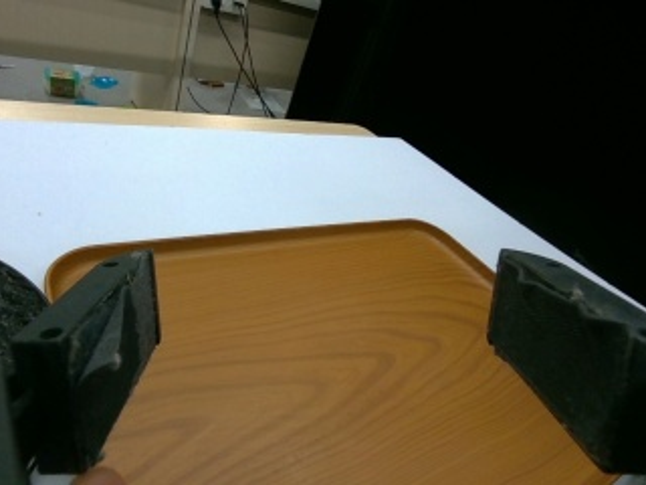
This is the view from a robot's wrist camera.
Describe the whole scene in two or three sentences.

A brown tray with a wood-grain pattern lies on a white tabletop, seen between two dark gripper fingers. Behind the table are a pale wall, some hanging black cables and a few small items on another surface. The upper right of the view is almost entirely black.

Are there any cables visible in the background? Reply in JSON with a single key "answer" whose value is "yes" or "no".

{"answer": "yes"}

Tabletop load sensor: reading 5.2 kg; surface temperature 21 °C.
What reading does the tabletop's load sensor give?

The load sensor reads 5.2 kg.

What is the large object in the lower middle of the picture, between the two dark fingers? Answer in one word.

Tray

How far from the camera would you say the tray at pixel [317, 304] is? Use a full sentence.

The range from the camera to the tray at pixel [317, 304] is 32.8 centimeters.

